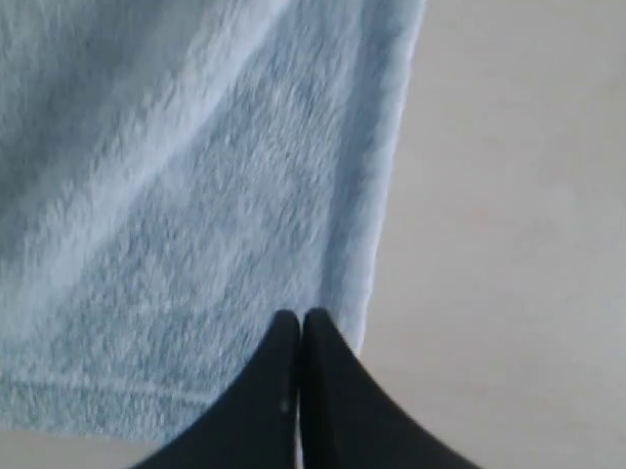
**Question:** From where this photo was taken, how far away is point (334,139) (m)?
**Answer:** 0.191 m.

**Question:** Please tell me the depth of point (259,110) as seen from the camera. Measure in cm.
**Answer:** 18.5 cm.

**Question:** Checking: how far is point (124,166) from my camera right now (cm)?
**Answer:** 17.7 cm.

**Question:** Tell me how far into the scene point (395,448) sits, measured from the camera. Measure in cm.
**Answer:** 6.8 cm.

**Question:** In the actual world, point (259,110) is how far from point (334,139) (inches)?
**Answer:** 1.2 in.

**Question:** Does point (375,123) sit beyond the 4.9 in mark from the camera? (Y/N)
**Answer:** Y.

